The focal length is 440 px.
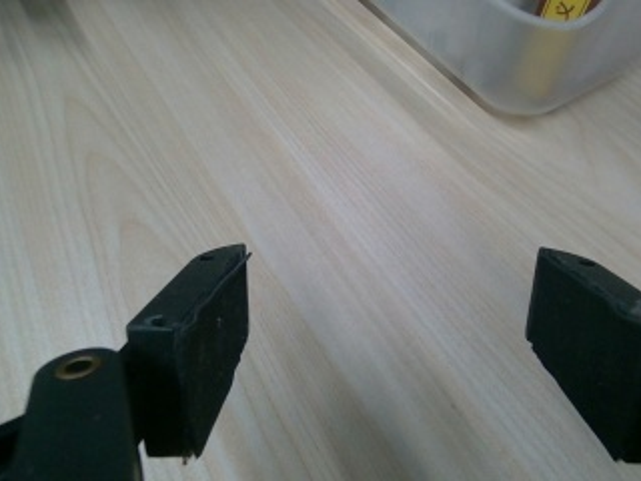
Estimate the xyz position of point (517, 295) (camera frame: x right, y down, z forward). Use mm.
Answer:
(68, 19, 145)

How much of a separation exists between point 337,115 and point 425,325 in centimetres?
10.4

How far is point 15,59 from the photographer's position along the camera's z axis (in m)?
0.230

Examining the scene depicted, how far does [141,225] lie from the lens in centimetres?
17.0

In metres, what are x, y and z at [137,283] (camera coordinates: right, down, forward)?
(-0.064, 0.015, 0.157)

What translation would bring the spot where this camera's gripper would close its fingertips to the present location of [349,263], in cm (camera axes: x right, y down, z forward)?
(-0.5, 0.2, 4.4)

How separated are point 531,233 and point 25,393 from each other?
0.178 metres

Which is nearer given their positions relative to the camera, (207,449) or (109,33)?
(207,449)

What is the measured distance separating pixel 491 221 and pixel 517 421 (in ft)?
0.235

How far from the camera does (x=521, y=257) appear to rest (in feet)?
0.502

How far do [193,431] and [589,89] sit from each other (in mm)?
215

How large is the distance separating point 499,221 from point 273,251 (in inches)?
3.38

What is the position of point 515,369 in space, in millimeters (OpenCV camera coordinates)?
(61, 40, 132)

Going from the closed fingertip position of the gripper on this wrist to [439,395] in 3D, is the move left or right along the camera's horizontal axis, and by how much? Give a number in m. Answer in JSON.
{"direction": "right", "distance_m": 0.021}

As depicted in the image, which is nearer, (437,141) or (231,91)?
(437,141)

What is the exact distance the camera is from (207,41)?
0.230 m

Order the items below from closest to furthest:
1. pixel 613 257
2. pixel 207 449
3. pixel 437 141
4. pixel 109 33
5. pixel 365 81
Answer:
pixel 207 449 → pixel 613 257 → pixel 437 141 → pixel 365 81 → pixel 109 33

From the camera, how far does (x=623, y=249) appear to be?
152mm

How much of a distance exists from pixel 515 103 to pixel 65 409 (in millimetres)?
186

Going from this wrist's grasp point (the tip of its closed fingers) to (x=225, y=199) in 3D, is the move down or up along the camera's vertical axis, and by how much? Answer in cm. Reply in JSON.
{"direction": "up", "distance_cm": 2.3}

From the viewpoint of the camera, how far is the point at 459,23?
0.174 metres

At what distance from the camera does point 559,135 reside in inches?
7.22

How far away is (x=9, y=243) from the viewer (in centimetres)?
16.9

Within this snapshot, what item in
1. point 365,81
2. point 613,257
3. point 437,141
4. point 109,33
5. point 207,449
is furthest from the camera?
point 109,33

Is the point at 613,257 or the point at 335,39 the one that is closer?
the point at 613,257

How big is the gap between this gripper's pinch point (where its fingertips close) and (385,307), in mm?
39

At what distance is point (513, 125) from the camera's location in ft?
0.615
